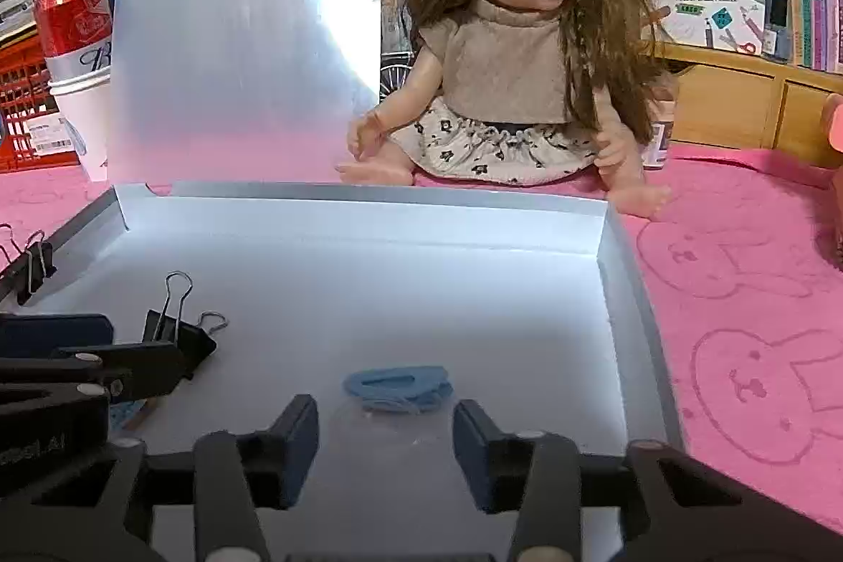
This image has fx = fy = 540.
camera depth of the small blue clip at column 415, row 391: 18.5cm
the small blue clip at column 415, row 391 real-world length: 3.8cm
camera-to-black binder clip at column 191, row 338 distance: 21.1cm
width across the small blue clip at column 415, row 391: 1.7cm
